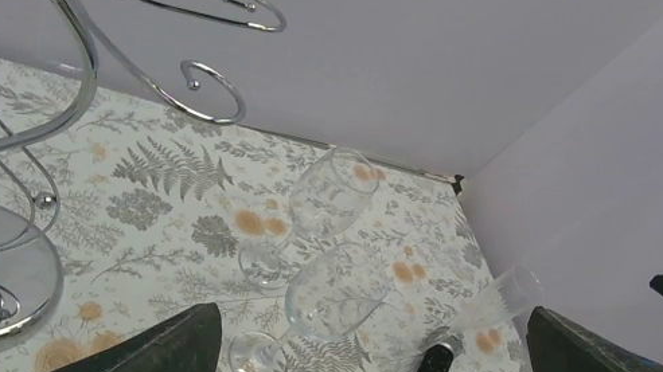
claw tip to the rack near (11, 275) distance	43.8 centimeters
